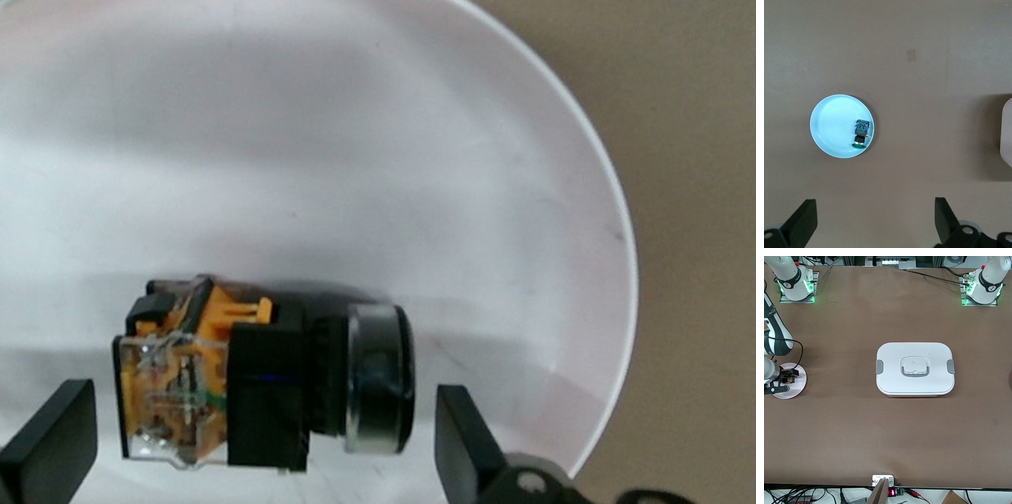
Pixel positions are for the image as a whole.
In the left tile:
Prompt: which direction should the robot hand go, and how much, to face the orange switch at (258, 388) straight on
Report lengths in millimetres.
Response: left 1 mm and up 20 mm

